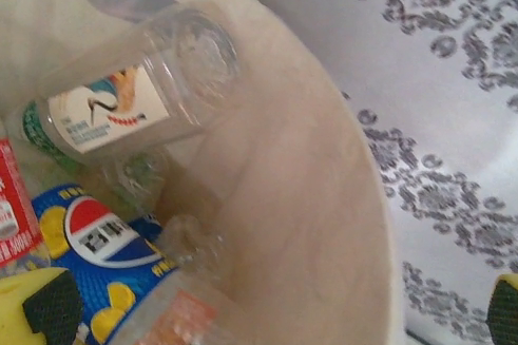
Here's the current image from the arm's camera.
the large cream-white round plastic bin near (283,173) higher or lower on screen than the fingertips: higher
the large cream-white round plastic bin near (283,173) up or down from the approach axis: down
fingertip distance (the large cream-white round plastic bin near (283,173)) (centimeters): 14.4
